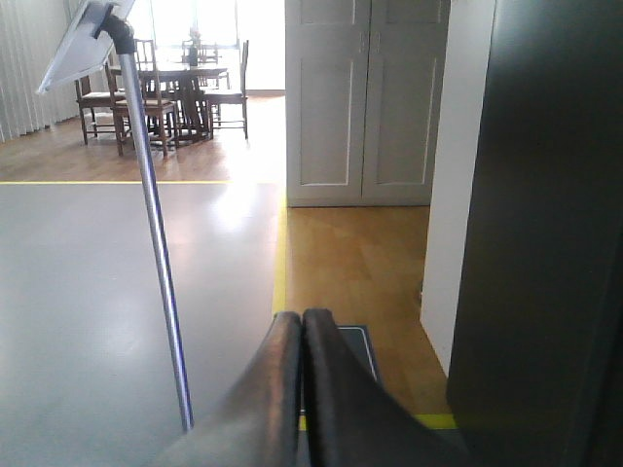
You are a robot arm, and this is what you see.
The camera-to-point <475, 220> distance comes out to 1.124 metres.
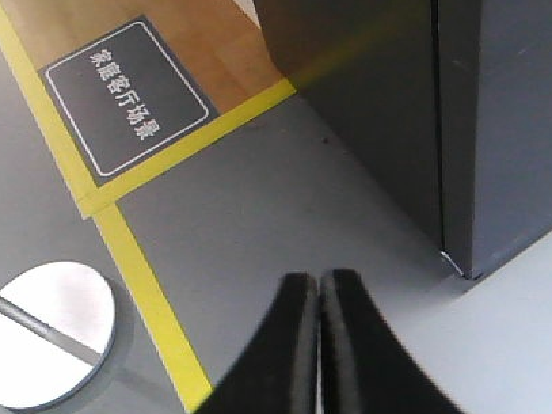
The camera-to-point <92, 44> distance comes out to 1.696 metres.
